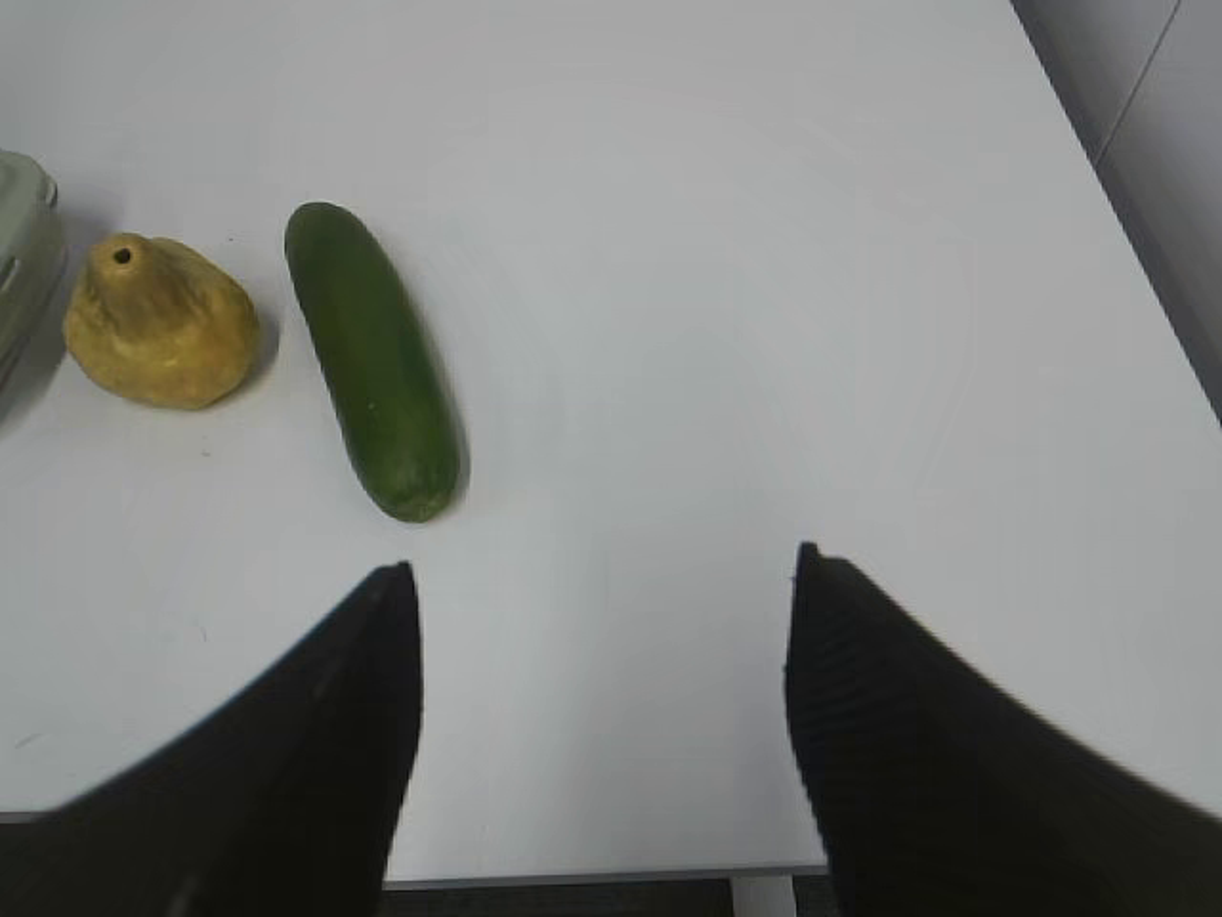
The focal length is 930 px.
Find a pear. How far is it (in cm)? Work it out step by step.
Location: (161, 321)
Opposite edges: (140, 401), (190, 249)
Size in the image = √((190 - 140)² + (401 - 249)²) = 160 px
Actual size ≈ 6.4 cm
Depth = focal length × actual size / size in the image = 930 × 6.4 / 160 = 37.2 cm
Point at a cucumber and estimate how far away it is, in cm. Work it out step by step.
Location: (373, 360)
Opposite edges: (323, 377), (430, 341)
Size in the image = √((430 - 323)² + (377 - 341)²) = 113 px
Actual size ≈ 4.5 cm
Depth = focal length × actual size / size in the image = 930 × 4.5 / 113 = 37.0 cm
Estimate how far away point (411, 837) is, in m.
0.30
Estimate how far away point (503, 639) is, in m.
0.34
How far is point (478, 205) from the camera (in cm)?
47.7
